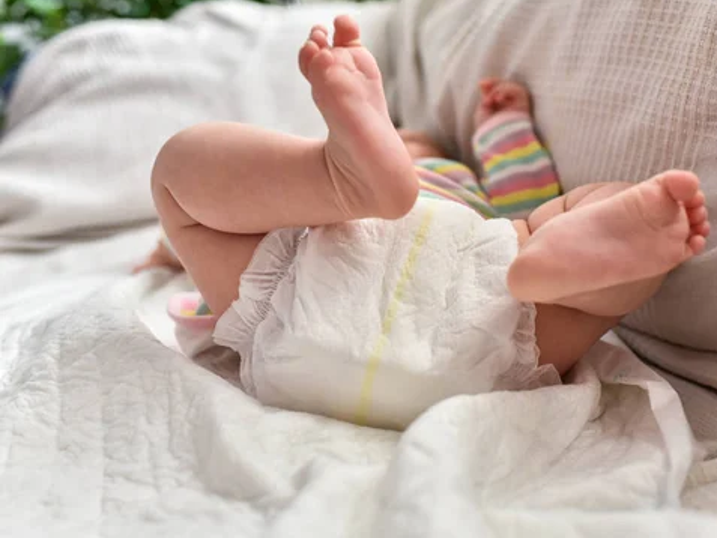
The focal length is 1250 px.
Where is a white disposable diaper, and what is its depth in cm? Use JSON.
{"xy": [382, 316], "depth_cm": 63.9}
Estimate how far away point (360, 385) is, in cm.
63.1
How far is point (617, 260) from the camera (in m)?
0.600
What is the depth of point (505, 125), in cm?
81.6
